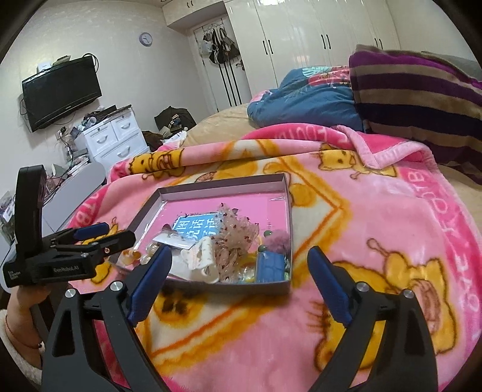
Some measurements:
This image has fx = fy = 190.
- Tell me how far into the scene the pink bear-print blanket at (377, 211) sits, measured from the camera. [millimeters] Digits only.
= 250
- Say which is nearer to the lens: the blue box at (270, 267) or the blue quilt at (301, 99).
= blue box
- Which of the blue printed label at (196, 229) or the bow at (238, 238) is the shorter distance from the camera?
= bow
- How much is the width of the blue box at (270, 267)? [millimeters] Digits only.
= 35
